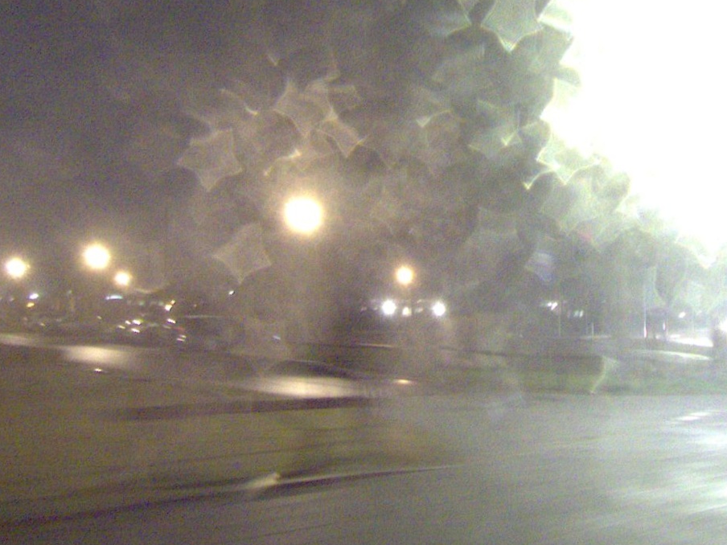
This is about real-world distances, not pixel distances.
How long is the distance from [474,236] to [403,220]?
3.67 m

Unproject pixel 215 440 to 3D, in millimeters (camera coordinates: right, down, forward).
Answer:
(-1490, 1636, 8116)

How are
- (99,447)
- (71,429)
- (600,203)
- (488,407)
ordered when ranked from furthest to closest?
(600,203), (488,407), (71,429), (99,447)

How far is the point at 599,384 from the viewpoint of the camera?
15.8 meters

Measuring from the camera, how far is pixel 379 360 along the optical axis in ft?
75.6

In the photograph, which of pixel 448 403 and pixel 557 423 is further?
pixel 448 403

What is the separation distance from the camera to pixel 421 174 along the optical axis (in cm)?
4280

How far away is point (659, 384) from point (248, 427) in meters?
9.78

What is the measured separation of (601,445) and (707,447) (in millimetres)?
1186

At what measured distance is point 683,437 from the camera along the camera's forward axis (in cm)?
908

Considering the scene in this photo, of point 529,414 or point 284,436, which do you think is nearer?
point 284,436

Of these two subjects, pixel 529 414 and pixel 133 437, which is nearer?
pixel 133 437

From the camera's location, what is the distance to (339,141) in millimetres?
8699

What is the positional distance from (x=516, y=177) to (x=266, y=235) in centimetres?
1527

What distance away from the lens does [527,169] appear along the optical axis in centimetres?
4749

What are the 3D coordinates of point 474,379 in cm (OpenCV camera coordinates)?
(252, 231, 1783)

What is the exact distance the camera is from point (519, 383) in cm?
1671

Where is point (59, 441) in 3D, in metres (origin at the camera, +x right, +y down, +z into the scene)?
(-2.94, 1.58, 7.85)

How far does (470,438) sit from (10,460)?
470 cm

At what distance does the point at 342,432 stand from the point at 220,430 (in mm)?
1358

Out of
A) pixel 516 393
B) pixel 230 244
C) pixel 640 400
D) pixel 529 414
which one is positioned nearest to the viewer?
pixel 529 414

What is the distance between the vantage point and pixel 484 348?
2042cm

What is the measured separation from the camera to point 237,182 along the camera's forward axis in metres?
47.6
